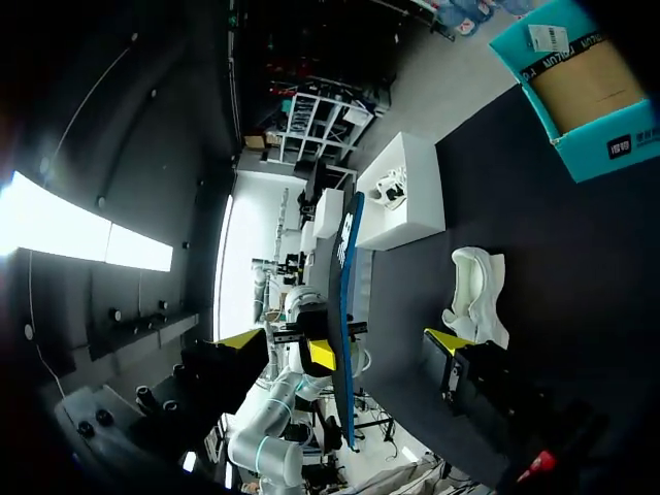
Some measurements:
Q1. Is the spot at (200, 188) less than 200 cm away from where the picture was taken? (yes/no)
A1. no

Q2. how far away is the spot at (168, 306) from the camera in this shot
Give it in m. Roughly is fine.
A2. I'd estimate 3.11 m.

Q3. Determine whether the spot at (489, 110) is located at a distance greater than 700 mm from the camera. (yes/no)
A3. no

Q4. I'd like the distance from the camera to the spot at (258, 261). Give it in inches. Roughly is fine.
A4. Approximately 64 in.

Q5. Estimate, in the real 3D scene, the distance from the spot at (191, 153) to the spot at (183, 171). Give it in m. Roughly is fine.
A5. It comes to 0.44 m.

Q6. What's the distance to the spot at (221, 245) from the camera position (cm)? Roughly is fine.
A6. Approximately 421 cm.

